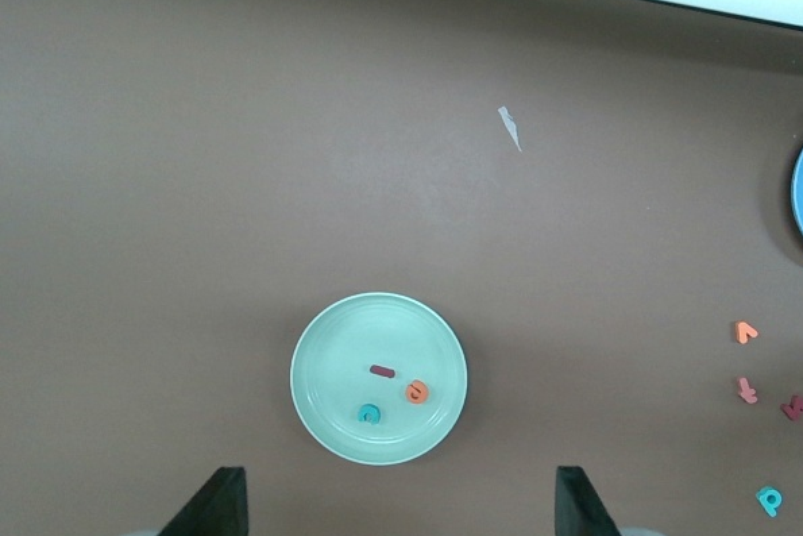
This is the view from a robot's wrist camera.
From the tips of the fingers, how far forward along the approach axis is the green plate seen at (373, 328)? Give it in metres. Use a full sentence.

Depth-wise, along the approach, the green plate seen at (373, 328) lies in front of the fingers by 0.433 metres.

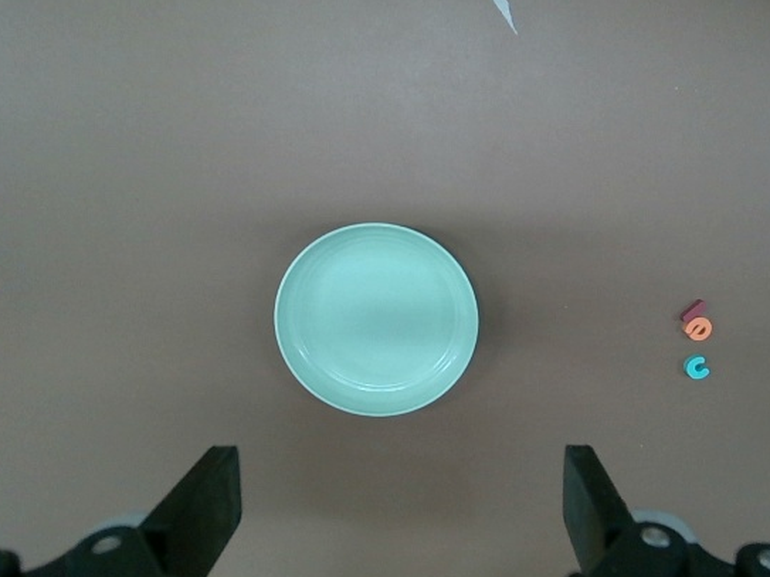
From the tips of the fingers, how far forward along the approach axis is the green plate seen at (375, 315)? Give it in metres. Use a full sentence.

Depth-wise, along the approach, the green plate seen at (375, 315) lies in front of the fingers by 0.385 metres.

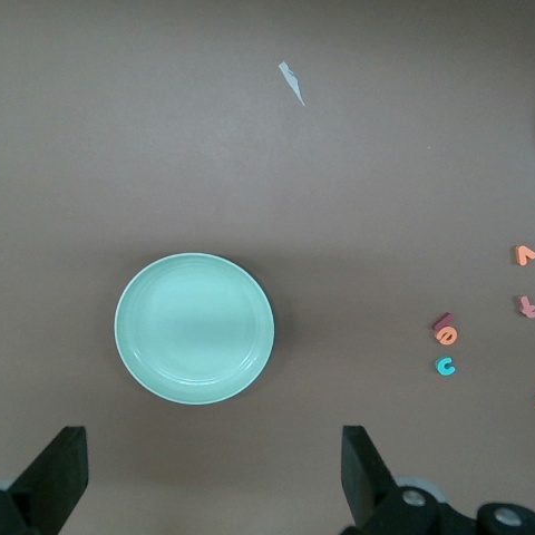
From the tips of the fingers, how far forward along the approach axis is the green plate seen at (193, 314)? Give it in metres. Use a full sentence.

Depth-wise, along the approach, the green plate seen at (193, 314) lies in front of the fingers by 0.386 metres.

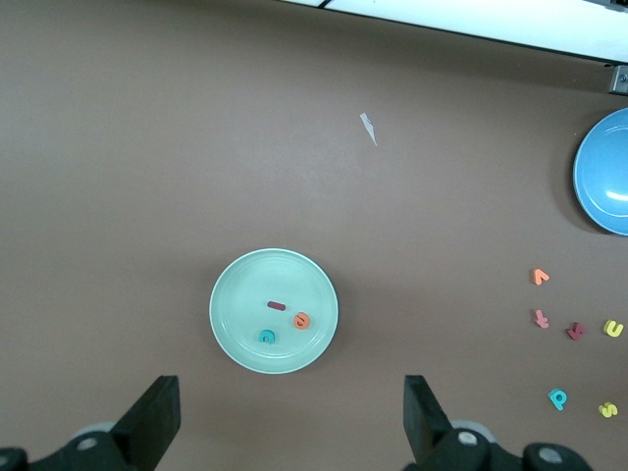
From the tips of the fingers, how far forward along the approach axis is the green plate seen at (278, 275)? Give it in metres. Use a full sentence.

Depth-wise, along the approach, the green plate seen at (278, 275) lies in front of the fingers by 0.433 metres.

